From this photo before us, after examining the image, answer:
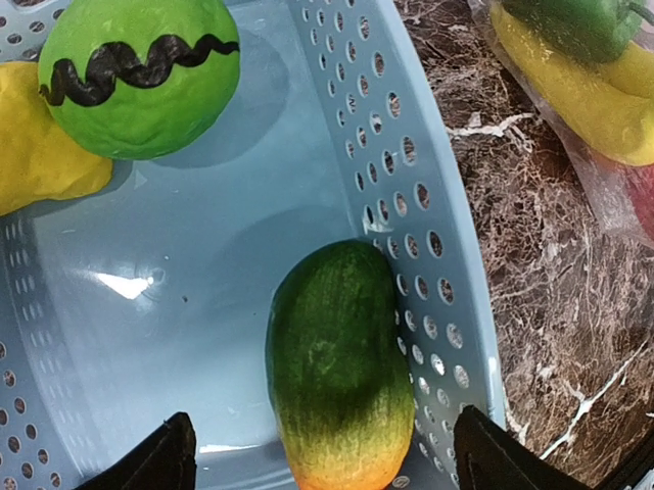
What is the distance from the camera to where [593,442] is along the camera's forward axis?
0.645ft

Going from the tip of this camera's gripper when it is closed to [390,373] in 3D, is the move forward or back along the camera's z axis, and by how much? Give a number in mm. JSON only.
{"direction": "forward", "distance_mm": 29}

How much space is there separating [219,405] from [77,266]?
9.9 cm

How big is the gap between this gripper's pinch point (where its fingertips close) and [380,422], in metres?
0.033

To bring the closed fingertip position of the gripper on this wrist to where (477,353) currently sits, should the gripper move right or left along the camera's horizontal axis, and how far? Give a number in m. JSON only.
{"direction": "right", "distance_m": 0.043}

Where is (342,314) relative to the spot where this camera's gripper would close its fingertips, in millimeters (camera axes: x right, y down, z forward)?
(6, -30, 27)

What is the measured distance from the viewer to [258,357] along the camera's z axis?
15.8 centimetres

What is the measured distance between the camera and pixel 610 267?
0.200 metres

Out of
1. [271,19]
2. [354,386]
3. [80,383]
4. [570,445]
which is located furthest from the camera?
[570,445]

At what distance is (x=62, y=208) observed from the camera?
5.73 inches

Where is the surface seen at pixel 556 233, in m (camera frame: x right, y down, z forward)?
(0.154, -0.008, 0.191)

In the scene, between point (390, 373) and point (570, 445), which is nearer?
point (390, 373)

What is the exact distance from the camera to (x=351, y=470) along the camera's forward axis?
11.4 cm

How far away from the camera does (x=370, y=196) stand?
140 millimetres

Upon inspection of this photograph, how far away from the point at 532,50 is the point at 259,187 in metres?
0.164

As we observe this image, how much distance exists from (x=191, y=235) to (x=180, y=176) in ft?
0.095

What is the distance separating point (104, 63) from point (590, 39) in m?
0.194

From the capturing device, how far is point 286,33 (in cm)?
16.5

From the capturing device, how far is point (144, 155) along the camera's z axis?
0.119 meters

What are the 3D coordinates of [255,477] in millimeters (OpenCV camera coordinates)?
(-32, 118, 150)

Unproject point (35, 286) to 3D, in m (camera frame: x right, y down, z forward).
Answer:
(-0.147, 0.021, 0.141)

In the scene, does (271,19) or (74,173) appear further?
(271,19)

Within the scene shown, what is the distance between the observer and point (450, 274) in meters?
0.097

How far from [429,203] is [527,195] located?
0.133 metres

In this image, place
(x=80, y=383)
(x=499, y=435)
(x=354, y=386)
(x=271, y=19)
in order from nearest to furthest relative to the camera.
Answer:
(x=499, y=435), (x=354, y=386), (x=80, y=383), (x=271, y=19)

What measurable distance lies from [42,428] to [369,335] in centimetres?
17.3
